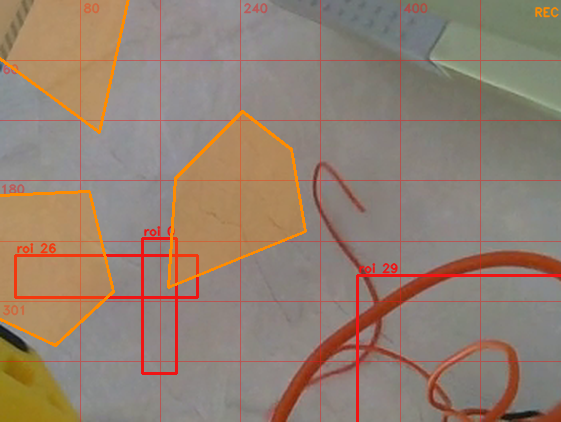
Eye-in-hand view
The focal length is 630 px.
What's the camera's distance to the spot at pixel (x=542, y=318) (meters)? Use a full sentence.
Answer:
In camera coordinates, the spot at pixel (x=542, y=318) has a depth of 0.207 metres.
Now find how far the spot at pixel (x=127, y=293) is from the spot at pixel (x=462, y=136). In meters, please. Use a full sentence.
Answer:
From the spot at pixel (x=462, y=136) to the spot at pixel (x=127, y=293) it is 0.207 metres.
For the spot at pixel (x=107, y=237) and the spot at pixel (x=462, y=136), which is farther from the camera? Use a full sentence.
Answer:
Of the spot at pixel (x=107, y=237) and the spot at pixel (x=462, y=136), the one with the larger depth is the spot at pixel (x=107, y=237).
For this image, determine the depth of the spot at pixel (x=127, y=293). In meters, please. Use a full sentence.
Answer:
From where the picture was taken, the spot at pixel (x=127, y=293) is about 0.356 metres away.
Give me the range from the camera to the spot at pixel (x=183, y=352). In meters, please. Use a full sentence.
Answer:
The distance between the lens and the spot at pixel (x=183, y=352) is 0.314 metres.
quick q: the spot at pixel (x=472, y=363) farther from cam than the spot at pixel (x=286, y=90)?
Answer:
Nope
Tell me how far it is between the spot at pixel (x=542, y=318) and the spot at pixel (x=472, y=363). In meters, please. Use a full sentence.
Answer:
The spot at pixel (x=542, y=318) and the spot at pixel (x=472, y=363) are 0.028 metres apart.
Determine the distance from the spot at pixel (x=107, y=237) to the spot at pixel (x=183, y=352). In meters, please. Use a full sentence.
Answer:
The estimated distance from the spot at pixel (x=183, y=352) to the spot at pixel (x=107, y=237) is 0.105 metres.
